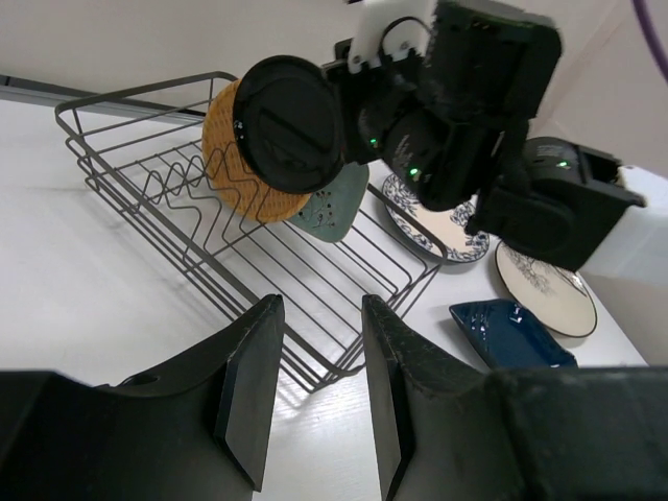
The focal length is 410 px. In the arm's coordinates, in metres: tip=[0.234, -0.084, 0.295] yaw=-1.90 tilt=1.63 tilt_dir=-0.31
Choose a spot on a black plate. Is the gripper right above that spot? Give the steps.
Black plate: at (290, 124)
Spot straight below the gripper: (206, 487)
Error right in the image ≈ 0.000 m
Error up in the image ≈ 0.317 m
Image right, in the arm's axes = (cos(yaw), sin(yaw)) = (cos(-1.90), sin(-1.90)) = (-0.323, -0.946)
Image up, in the arm's axes = (-sin(yaw), cos(yaw)) = (0.946, -0.323)
Move = error right × image right + error up × image up = 0.000 × (-0.323, -0.946) + 0.317 × (0.946, -0.323) = (0.300, -0.102) m
New position = tip + move = (0.234, -0.084) + (0.300, -0.102) = (0.534, -0.186) m
Distance to move = √(0.300² + (-0.102)²) = 0.317 m
Lined up (within 0.02 m)? 0.317 ≥ 0.02, so no
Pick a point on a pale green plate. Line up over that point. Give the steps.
Pale green plate: at (332, 204)
Spot straight below the gripper: (206, 487)
Error right in the image ≈ 0.077 m
Error up in the image ≈ 0.296 m
Image right, in the arm's axes = (cos(yaw), sin(yaw)) = (cos(-1.90), sin(-1.90)) = (-0.323, -0.946)
Image up, in the arm's axes = (-sin(yaw), cos(yaw)) = (0.946, -0.323)
Move = error right × image right + error up × image up = 0.077 × (-0.323, -0.946) + 0.296 × (0.946, -0.323) = (0.255, -0.168) m
New position = tip + move = (0.234, -0.084) + (0.255, -0.168) = (0.489, -0.252) m
Distance to move = √(0.255² + (-0.168)²) = 0.305 m
Lined up before the move (within 0.02 m)? 0.305 ≥ 0.02, so no
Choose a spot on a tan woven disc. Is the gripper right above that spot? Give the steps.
Tan woven disc: at (235, 157)
Spot straight below the gripper: (206, 487)
Error right in the image ≈ -0.048 m, ignoring height (the point only appears right of the landing spot because of the viewpoint)
Error up in the image ≈ 0.354 m
Image right, in the arm's axes = (cos(yaw), sin(yaw)) = (cos(-1.90), sin(-1.90)) = (-0.323, -0.946)
Image up, in the arm's axes = (-sin(yaw), cos(yaw)) = (0.946, -0.323)
Move = error right × image right + error up × image up = -0.048 × (-0.323, -0.946) + 0.354 × (0.946, -0.323) = (0.350, -0.069) m
New position = tip + move = (0.234, -0.084) + (0.350, -0.069) = (0.584, -0.153) m
Distance to move = √(0.350² + (-0.069)²) = 0.357 m
Lined up (within 0.02 m)? 0.357 ≥ 0.02, so no
